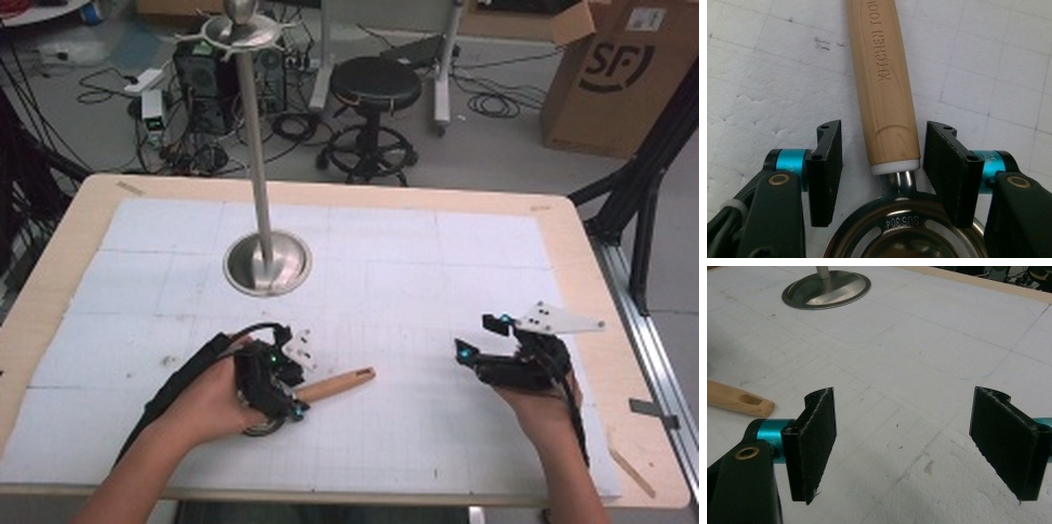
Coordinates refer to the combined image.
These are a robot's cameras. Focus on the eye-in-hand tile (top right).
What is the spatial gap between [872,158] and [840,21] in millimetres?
72

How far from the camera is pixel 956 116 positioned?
116 millimetres

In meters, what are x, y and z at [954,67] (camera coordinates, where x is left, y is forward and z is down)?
(-0.037, 0.119, -0.031)

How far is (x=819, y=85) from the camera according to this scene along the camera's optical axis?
11.2 centimetres

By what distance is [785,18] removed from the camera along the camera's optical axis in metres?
0.115

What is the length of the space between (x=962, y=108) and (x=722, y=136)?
0.378 feet

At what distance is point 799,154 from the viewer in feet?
0.236

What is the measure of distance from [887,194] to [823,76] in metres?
0.063

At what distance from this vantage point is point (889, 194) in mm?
94

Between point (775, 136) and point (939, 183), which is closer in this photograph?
point (939, 183)

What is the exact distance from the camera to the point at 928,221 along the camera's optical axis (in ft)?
0.318

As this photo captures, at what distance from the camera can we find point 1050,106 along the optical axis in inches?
4.75

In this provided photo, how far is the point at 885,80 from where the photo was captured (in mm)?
95

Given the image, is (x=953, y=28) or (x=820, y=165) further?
(x=953, y=28)

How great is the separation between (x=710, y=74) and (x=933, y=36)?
11.2 centimetres

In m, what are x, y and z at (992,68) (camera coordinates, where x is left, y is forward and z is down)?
(-0.056, 0.121, -0.030)

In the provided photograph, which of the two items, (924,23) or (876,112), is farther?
(924,23)
